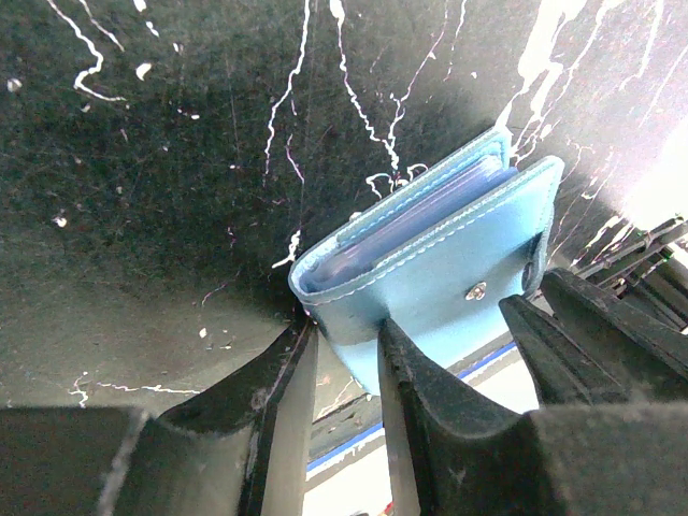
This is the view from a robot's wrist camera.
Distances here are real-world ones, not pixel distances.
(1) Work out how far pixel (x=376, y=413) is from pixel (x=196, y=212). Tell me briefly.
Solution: approx 9.0 inches
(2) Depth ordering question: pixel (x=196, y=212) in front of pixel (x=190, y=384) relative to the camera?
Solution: yes
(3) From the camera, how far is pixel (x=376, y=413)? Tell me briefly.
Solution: I'd say 11.3 inches.
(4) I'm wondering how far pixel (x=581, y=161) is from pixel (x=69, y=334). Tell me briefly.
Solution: Best guess: 7.1 inches.
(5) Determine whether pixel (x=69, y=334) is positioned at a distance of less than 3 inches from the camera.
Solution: no
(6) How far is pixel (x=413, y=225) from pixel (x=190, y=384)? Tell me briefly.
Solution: ~3.1 inches
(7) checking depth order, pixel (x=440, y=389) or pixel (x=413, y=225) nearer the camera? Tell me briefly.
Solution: I'd say pixel (x=440, y=389).
